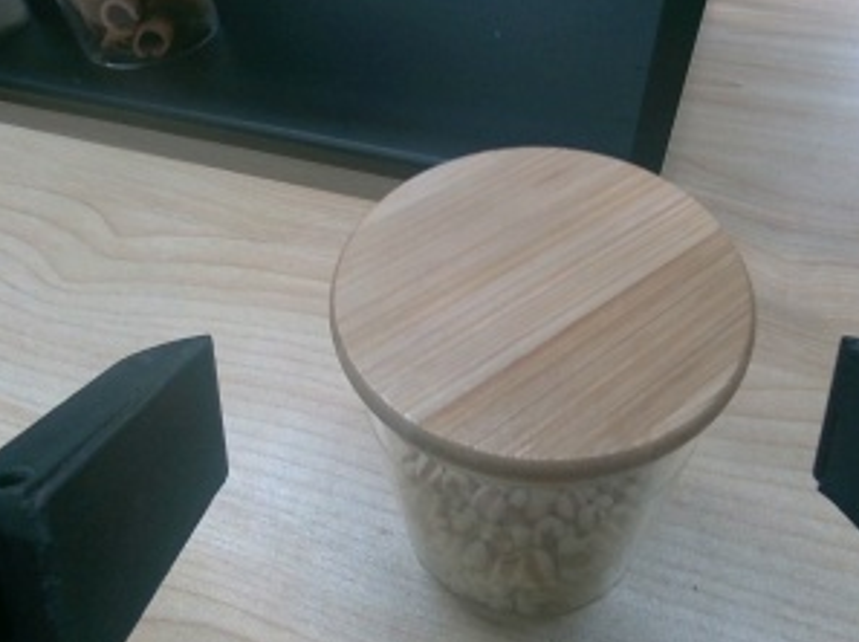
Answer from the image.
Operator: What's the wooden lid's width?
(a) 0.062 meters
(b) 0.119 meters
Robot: a
